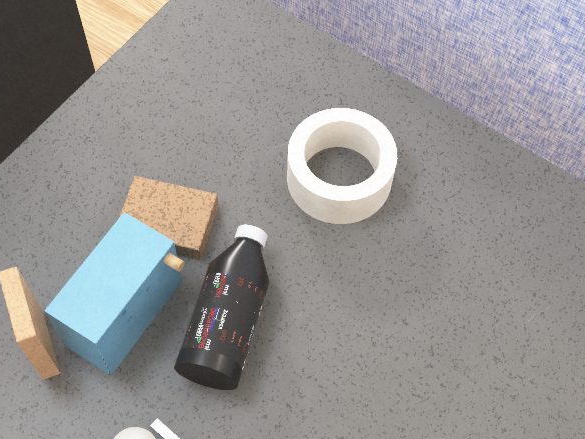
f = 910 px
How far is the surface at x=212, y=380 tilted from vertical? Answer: Approximately 0°.
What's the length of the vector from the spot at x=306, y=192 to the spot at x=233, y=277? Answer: Approximately 12.3 cm.
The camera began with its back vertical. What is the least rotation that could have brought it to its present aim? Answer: Approximately 62°.
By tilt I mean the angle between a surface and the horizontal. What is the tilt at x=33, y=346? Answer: Approximately 90°.
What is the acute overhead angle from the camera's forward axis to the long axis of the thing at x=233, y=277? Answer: Approximately 12°.
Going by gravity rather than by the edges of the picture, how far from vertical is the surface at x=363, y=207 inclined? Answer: Approximately 0°.
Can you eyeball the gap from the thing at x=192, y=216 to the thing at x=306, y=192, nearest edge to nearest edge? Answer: Approximately 7.4 cm.
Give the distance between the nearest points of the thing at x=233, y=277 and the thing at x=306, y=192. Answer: Approximately 5.8 cm.
